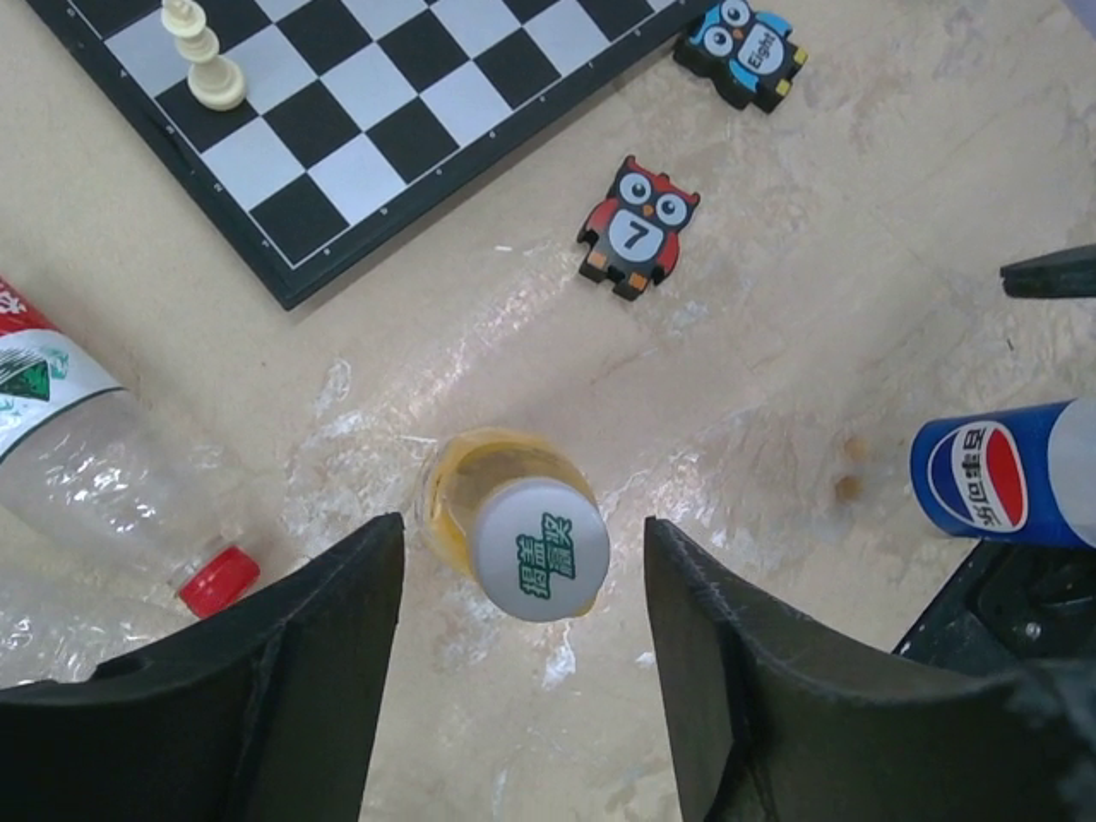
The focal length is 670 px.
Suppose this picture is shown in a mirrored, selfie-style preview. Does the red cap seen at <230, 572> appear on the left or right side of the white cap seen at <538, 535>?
right
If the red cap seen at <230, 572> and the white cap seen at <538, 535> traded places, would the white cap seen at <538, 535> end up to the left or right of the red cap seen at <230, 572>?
left
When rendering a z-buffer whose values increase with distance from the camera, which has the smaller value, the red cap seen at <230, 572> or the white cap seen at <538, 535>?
the white cap
